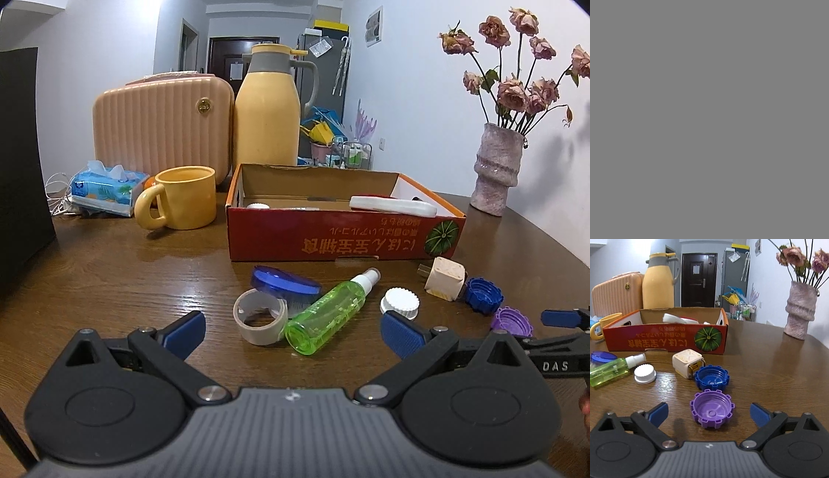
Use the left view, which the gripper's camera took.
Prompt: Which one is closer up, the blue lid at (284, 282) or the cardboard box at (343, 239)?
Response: blue lid

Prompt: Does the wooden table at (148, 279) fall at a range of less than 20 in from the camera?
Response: yes

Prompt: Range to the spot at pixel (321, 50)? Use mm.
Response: 2434

